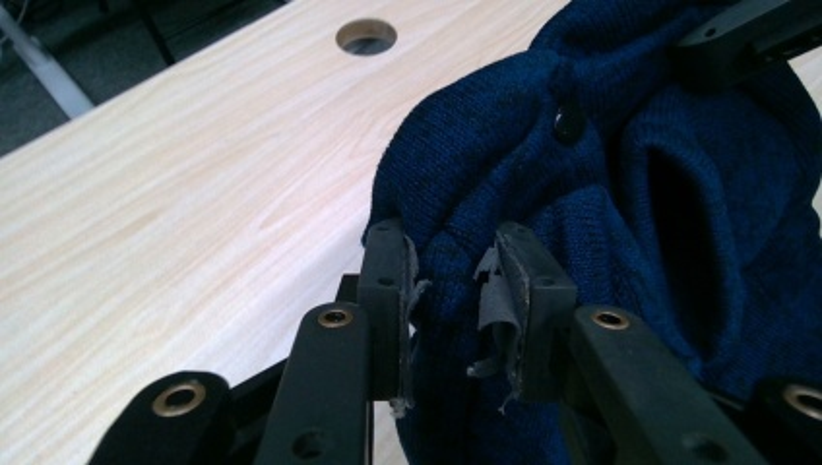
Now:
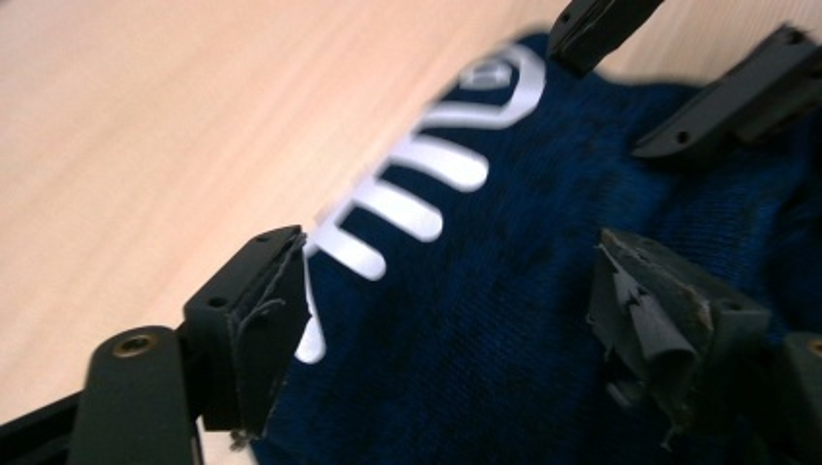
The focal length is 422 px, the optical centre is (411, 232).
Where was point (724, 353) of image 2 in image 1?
on the gripper
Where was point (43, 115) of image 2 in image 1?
[202, 217]
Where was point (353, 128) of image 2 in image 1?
hidden
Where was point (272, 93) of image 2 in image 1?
hidden
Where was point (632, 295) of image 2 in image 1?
on the gripper
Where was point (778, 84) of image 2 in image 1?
moved
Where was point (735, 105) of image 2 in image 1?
moved
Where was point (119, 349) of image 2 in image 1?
on the gripper
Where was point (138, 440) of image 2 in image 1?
on the gripper
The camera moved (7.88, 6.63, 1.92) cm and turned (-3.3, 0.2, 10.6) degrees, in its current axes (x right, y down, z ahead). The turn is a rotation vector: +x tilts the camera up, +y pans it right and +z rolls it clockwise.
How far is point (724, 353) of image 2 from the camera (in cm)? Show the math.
In image 1: it moves with the camera, so can't triangulate
Depth ≈ 6.2 cm
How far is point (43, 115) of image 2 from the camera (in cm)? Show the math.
In image 1: (202, 217)
Lens distortion: small
Corrected for the turn = (202, 217) rotated by (3.3, -0.2, -10.6) degrees = (199, 232)
Disparity in x = 199 - 43 = 156 px
Pixels from centre = 199 - 411 = -212 px
Depth = (focal length * move right - pixels from centre * move ahead) / disparity = (422 * 7.88 - (-212) * 1.92) / 156 = (3325.36 - (-407.04)) / 156 = 3732.4 / 156 = 23.9 cm
